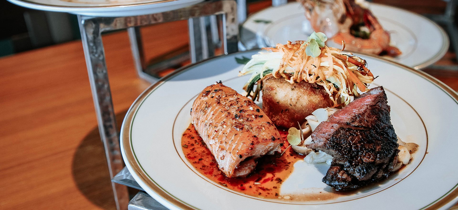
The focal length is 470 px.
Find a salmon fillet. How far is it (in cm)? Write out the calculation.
Location: (234, 128)
Edges: (202, 91), (257, 157)
Apparent size = sqrt((257 - 202)^2 + (157 - 91)^2) = 86 px
True size ≈ 6.4 cm
Distance from the camera = focal length * true size / apparent size = 470 * 6.4 / 86 = 35.0 cm
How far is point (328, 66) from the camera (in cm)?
38.7
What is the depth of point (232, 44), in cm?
48.0
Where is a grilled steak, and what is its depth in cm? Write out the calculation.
Location: (358, 141)
Edges: (340, 189), (379, 86)
Apparent size = sqrt((379 - 340)^2 + (189 - 86)^2) = 110 px
True size ≈ 7.6 cm
Distance from the camera = focal length * true size / apparent size = 470 * 7.6 / 110 = 32.5 cm
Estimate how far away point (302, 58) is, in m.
0.391
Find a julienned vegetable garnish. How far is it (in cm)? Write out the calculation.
Location: (310, 69)
Edges: (247, 62), (372, 74)
Apparent size = sqrt((372 - 247)^2 + (74 - 62)^2) = 126 px
True size ≈ 10.5 cm
Distance from the camera = focal length * true size / apparent size = 470 * 10.5 / 126 = 39.2 cm
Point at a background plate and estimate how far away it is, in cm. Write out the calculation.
Location: (392, 18)
Edges: (244, 24), (447, 39)
Apparent size = sqrt((447 - 244)^2 + (39 - 24)^2) = 204 px
True size ≈ 26.5 cm
Distance from the camera = focal length * true size / apparent size = 470 * 26.5 / 204 = 61.1 cm
